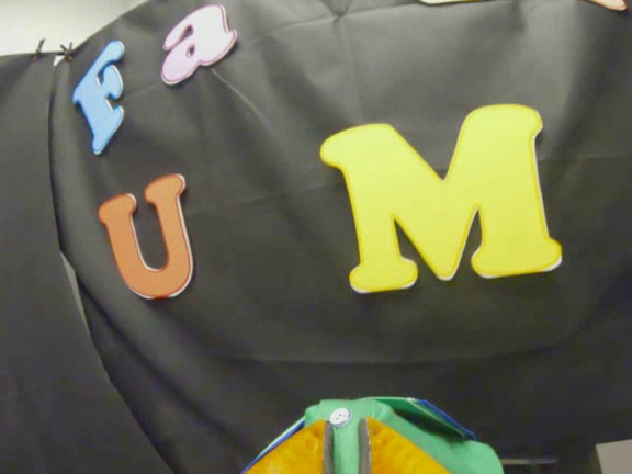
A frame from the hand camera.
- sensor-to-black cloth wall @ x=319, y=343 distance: 64.4 centimeters
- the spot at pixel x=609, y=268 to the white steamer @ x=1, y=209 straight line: not in this picture
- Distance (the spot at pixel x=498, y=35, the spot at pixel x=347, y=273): 56.2 centimeters
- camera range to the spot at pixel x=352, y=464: 9.6 centimeters
